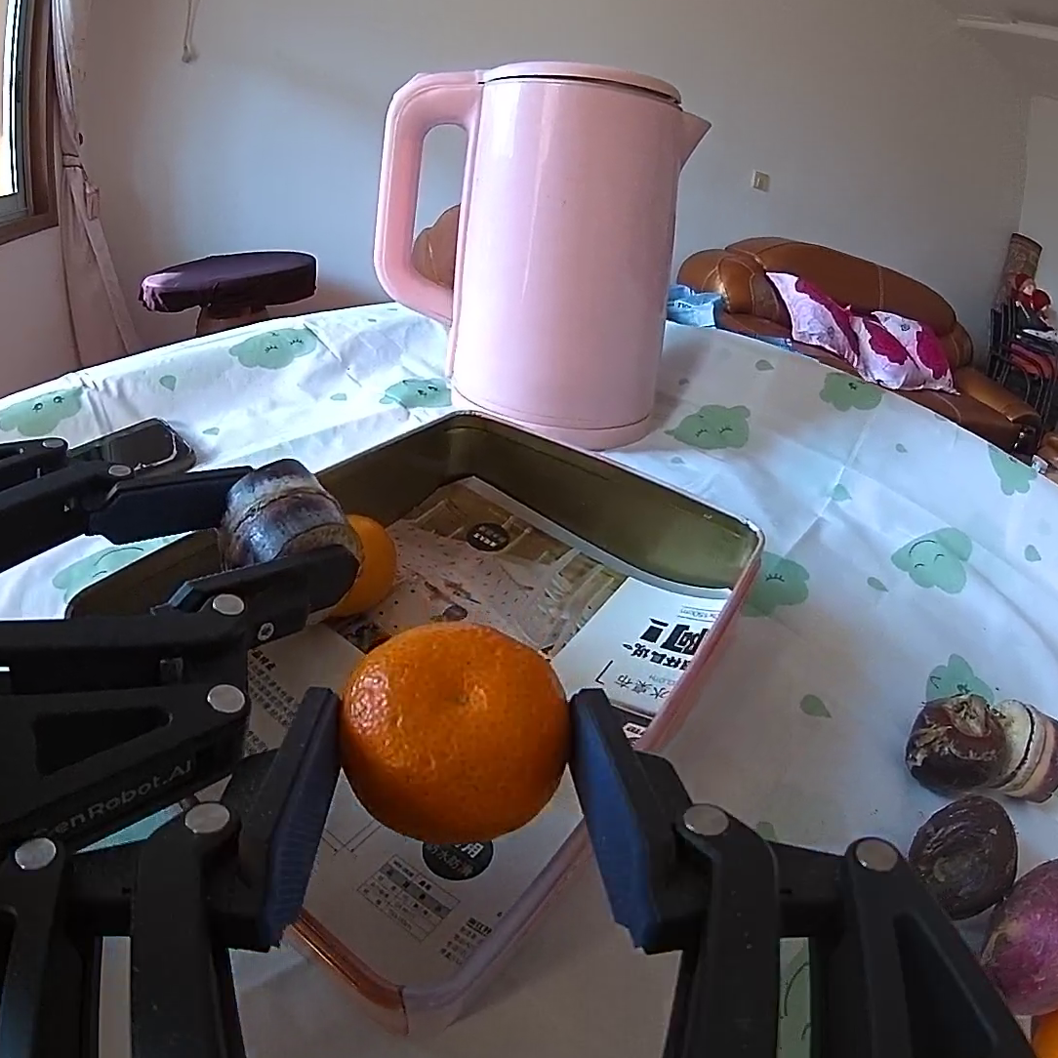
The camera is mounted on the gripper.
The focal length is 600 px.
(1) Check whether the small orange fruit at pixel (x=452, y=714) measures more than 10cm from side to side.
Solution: no
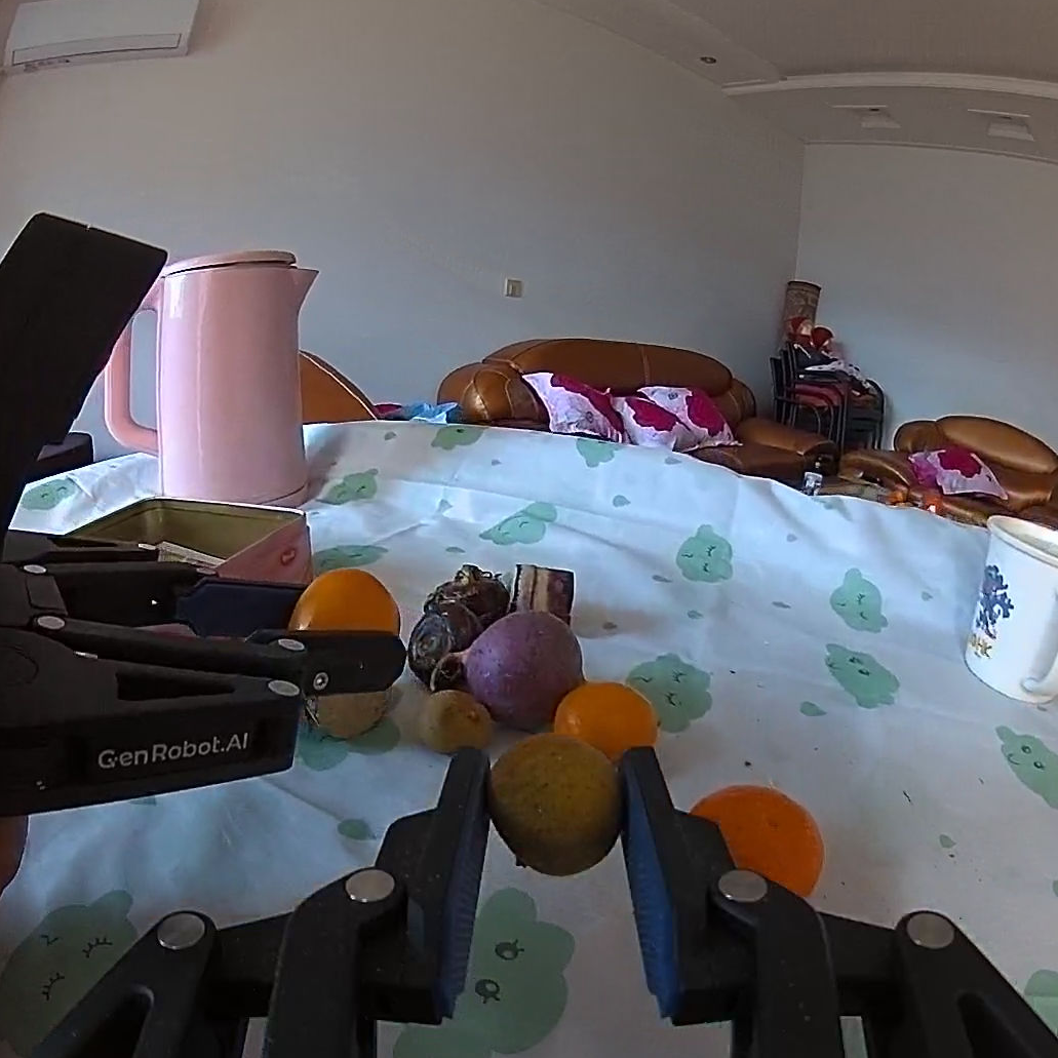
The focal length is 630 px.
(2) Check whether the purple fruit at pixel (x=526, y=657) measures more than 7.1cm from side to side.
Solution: no
